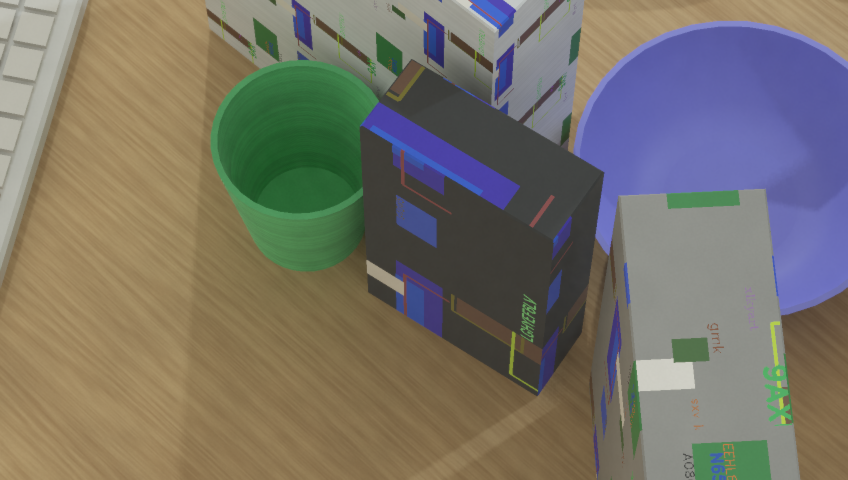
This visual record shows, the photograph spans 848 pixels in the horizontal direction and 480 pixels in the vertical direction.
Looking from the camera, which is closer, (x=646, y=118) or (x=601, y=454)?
(x=601, y=454)

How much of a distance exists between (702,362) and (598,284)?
23.4cm

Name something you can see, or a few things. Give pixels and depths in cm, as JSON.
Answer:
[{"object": "box", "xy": [477, 225], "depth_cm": 104.8}]

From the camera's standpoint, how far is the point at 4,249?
118.6cm

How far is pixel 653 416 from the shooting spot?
95.1cm

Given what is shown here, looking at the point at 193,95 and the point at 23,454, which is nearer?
the point at 23,454

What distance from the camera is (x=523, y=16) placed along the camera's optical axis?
1.031 metres

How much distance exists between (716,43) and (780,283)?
118 mm

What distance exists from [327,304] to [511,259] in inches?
6.18

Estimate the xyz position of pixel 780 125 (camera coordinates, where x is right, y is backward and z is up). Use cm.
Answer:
(16.9, -121.8, 5.4)

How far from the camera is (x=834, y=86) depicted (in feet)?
3.939

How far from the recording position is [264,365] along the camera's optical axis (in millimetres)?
1176

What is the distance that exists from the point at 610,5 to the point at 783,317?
181 millimetres

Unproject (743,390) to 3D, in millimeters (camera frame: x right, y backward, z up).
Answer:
(119, -956, -56)

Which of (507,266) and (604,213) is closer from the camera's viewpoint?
(507,266)

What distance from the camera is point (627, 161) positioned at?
1205 millimetres

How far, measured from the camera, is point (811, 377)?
3.848 feet

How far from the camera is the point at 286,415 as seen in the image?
1166 millimetres
